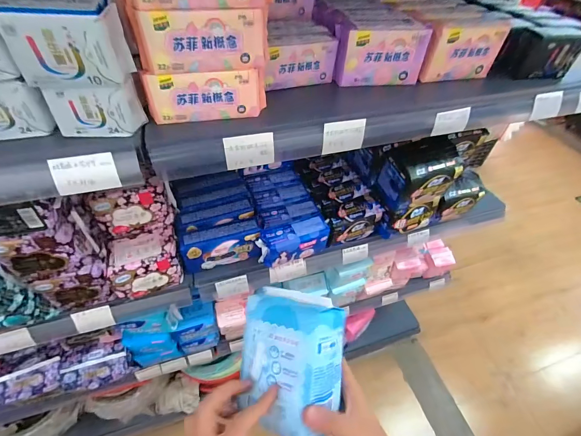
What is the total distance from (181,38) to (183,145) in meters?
0.15

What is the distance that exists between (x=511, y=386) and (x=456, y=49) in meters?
1.62

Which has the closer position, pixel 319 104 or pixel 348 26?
pixel 348 26

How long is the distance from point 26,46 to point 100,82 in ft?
0.22

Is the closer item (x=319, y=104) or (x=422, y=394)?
(x=319, y=104)

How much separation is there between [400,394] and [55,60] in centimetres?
164.7

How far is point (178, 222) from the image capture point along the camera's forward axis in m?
0.64

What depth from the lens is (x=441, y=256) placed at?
102.9 cm

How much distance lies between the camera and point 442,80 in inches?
22.40

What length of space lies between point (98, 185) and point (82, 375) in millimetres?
605

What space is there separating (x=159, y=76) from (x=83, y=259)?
13.46 inches

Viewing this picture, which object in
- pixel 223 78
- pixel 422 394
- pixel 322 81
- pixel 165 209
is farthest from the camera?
pixel 422 394

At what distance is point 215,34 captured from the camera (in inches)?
14.08

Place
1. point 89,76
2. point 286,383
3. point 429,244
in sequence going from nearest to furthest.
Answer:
point 286,383 → point 89,76 → point 429,244

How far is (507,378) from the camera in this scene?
1.44 metres

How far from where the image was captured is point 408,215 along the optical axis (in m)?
0.69

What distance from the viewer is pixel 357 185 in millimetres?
750

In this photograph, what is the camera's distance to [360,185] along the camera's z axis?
0.75 m

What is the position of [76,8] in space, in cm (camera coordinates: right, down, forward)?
(-20.9, -20.5, 28.9)

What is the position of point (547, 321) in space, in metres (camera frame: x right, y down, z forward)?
(1.356, 0.545, 1.561)

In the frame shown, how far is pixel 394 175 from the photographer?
620 millimetres

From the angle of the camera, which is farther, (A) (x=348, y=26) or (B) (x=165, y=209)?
(B) (x=165, y=209)

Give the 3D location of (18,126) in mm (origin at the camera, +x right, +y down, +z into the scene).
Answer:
(-339, -114, 368)
